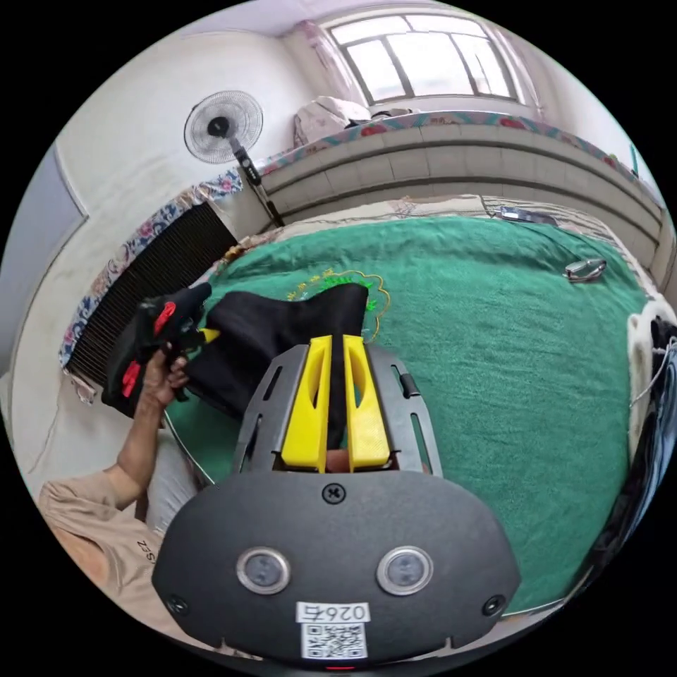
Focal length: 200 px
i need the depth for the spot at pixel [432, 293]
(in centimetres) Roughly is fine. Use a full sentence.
The photo places the spot at pixel [432, 293] at a depth of 33 centimeters.
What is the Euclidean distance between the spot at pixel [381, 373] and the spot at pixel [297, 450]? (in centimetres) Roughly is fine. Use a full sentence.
The segment joining the spot at pixel [381, 373] and the spot at pixel [297, 450] has a length of 5 centimeters.
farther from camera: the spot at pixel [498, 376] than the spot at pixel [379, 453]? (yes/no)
yes
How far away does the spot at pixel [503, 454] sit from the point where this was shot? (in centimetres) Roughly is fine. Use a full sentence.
Judging by eye, the spot at pixel [503, 454] is 16 centimeters from the camera.
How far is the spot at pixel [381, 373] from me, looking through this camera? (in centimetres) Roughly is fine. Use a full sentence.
The camera sees the spot at pixel [381, 373] at a depth of 9 centimeters.
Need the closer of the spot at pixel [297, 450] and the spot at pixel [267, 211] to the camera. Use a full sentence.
Weighing the spot at pixel [297, 450] against the spot at pixel [267, 211] for camera distance, the nearer is the spot at pixel [297, 450].
